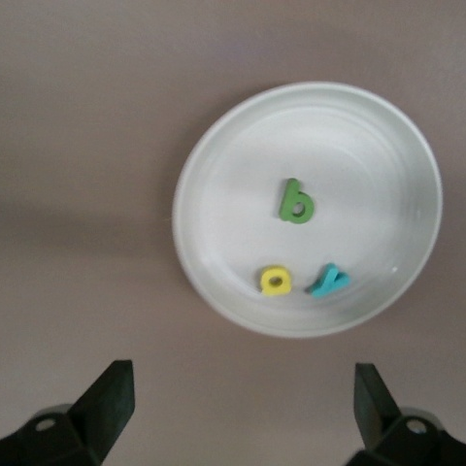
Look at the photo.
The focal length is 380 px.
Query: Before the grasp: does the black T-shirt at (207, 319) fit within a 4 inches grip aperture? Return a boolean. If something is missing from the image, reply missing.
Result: missing
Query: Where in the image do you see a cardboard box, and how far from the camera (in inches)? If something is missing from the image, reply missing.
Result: missing
Query: What depth would a depth sensor at the camera report for the beige plate at (401, 146)? Use inches. If something is missing from the image, reply missing.
Result: approximately 10.6 inches
